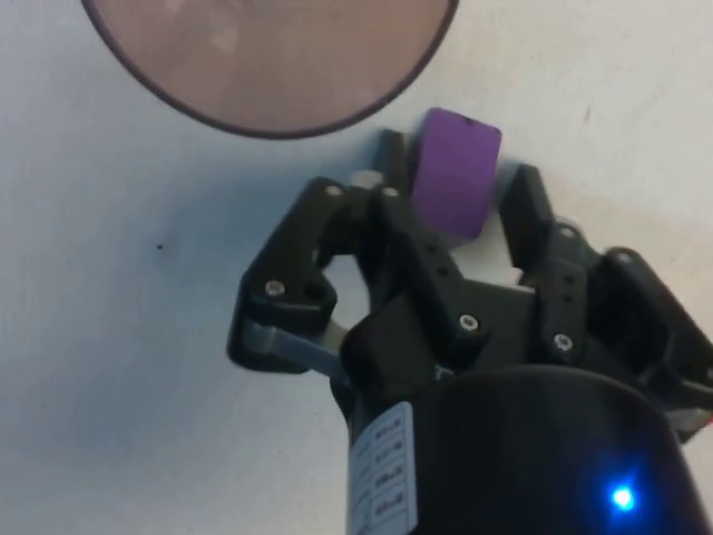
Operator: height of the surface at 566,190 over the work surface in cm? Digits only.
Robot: 0.0
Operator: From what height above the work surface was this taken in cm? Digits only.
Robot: 22.4
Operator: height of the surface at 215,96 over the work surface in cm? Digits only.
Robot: 9.9
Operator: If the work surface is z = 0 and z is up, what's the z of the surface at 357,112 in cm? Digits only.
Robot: 9.9
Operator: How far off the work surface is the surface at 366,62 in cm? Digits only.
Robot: 9.8
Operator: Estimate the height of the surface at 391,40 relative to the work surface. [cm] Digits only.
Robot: 9.8
